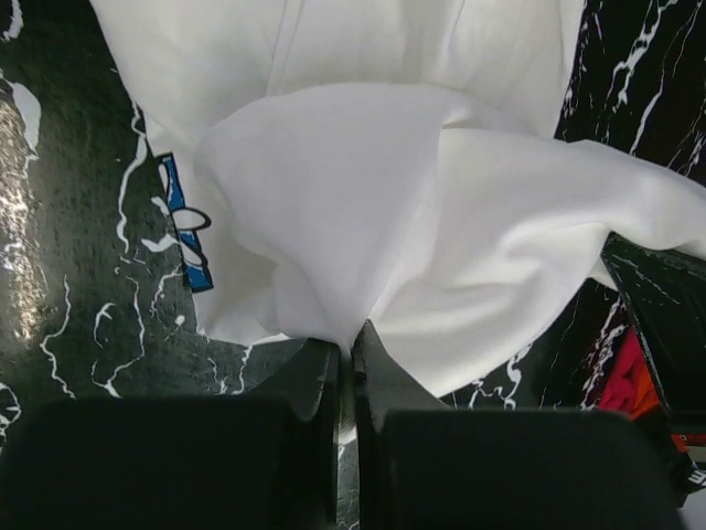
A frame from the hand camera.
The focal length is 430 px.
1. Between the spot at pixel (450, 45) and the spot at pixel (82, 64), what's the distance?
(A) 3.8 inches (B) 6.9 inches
B
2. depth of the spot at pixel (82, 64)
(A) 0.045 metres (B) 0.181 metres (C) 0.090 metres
B
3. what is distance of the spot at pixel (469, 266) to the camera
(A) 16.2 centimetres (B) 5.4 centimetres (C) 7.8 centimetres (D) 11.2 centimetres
A
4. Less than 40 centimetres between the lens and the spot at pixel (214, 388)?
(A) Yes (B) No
A
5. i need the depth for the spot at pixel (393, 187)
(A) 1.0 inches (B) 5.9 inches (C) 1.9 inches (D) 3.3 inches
B
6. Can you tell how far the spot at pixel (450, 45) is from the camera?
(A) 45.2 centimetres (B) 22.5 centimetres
B
